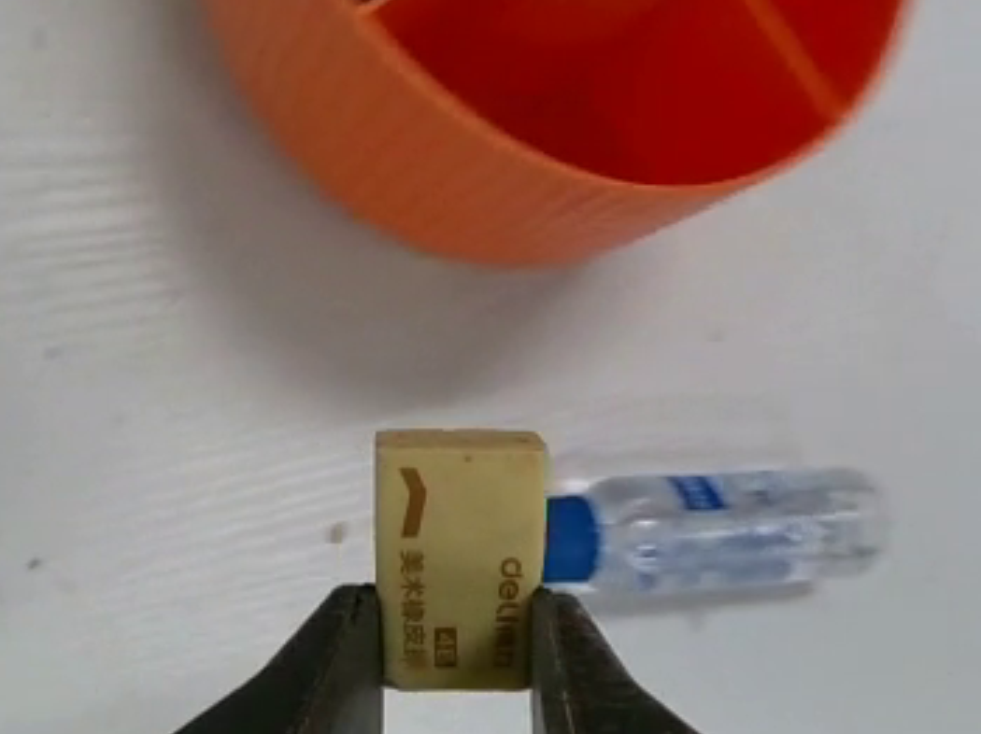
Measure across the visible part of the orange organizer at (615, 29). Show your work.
Real size ≈ 14.4 cm
Edge pixels: (217, 35), (892, 35)
Size in the image = 892 - 217 = 675 px
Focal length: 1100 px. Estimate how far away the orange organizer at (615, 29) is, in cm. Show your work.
Depth = focal length * real size / size in the image = 1100 * 14.4 / 675 = 23.5 cm
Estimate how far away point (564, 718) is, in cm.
9.7
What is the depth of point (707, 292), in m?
0.322
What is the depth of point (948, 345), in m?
0.359
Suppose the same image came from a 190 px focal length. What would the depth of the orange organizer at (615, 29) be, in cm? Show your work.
Depth = focal length * real size / size in the image = 190 * 14.4 / 675 = 4.1 cm
